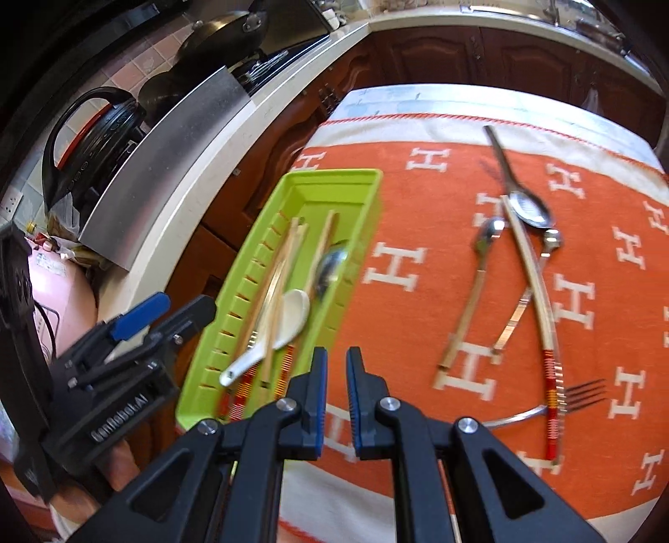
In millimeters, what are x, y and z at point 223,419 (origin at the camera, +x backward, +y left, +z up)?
(-228, 119, -140)

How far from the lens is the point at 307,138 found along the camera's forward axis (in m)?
0.454

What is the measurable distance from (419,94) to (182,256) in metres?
0.463

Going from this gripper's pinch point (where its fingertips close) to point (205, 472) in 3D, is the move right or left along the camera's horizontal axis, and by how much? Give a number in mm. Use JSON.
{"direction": "left", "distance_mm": 35}

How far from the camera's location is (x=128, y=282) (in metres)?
0.248

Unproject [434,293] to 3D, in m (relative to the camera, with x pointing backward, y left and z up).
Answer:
(-0.203, -0.083, -0.005)

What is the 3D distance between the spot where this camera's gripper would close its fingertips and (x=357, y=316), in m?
0.095

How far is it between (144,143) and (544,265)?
46.8cm

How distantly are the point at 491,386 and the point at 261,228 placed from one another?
0.258 m

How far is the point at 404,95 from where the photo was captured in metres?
0.349

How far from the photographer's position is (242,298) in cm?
25.3

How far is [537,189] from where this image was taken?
0.636 feet

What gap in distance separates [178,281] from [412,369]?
303mm

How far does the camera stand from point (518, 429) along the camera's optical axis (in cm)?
13.2

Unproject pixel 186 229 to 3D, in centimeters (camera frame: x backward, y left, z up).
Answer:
(-27.3, 18.4, 7.2)

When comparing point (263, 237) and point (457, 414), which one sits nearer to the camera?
point (457, 414)

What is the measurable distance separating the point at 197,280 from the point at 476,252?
1.133 ft

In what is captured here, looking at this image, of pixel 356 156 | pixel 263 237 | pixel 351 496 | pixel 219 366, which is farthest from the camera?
pixel 356 156

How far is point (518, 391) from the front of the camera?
144mm

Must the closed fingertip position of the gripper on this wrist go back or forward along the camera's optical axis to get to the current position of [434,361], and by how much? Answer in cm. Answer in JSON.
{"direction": "forward", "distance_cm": 5.2}

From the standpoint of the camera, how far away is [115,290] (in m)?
0.267

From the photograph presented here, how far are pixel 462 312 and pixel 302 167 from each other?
0.290m

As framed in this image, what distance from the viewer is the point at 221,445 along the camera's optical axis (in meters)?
0.061

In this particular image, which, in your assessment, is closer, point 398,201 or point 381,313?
point 381,313

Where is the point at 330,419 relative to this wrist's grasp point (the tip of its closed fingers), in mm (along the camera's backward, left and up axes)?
(-63, 5, -73)

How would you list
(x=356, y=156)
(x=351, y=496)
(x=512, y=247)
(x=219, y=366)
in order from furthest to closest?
(x=356, y=156) → (x=219, y=366) → (x=512, y=247) → (x=351, y=496)
